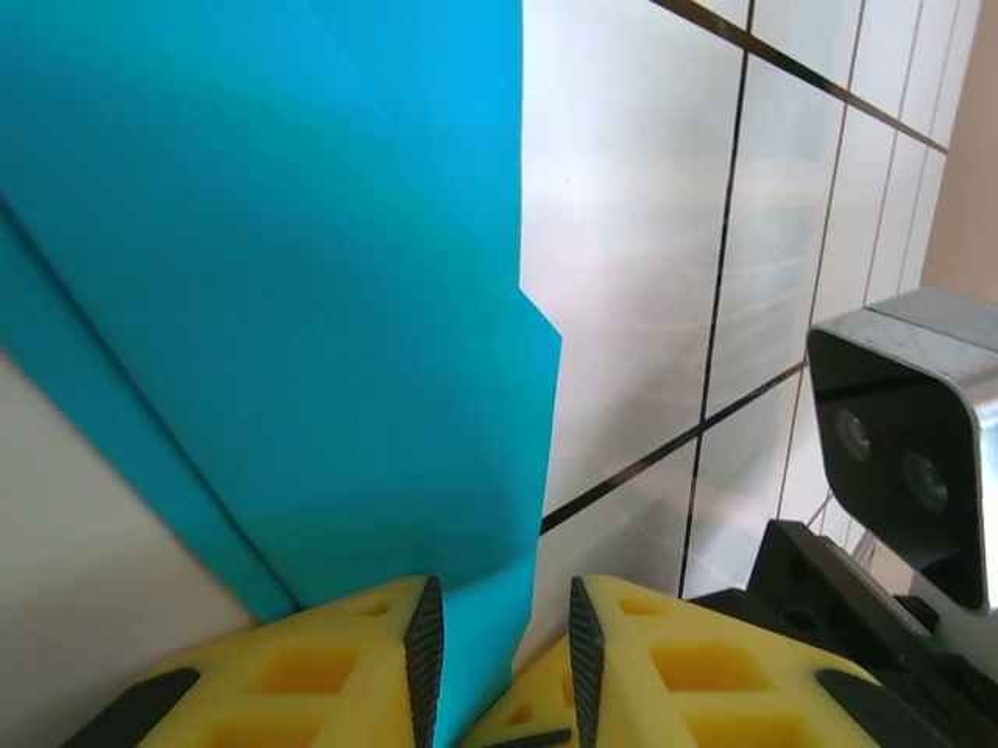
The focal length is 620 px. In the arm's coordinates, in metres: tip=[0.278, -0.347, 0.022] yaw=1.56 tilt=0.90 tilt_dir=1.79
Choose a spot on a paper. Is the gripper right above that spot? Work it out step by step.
Paper: pixel (312, 279)
Spot straight below the gripper: (457, 577)
Error right in the picture ≈ -0.023 m
Error up in the picture ≈ 0.051 m
Picture right, in the arm's axes = (cos(yaw), sin(yaw)) = (cos(1.56), sin(1.56)) = (0.011, 1.000)
Picture up, in the arm's axes = (-sin(yaw), cos(yaw)) = (-1.000, 0.011)
Move = error right × picture right + error up × picture up = -0.023 × (0.011, 1.000) + 0.051 × (-1.000, 0.011) = (-0.051, -0.022) m
Target = tip + move = (0.278, -0.347) + (-0.051, -0.022) = (0.227, -0.369) m
Length of the move = √((-0.051)² + (-0.022)²) = 0.056 m
Lined up (within 0.02 m)? 0.056 ≥ 0.02, so no
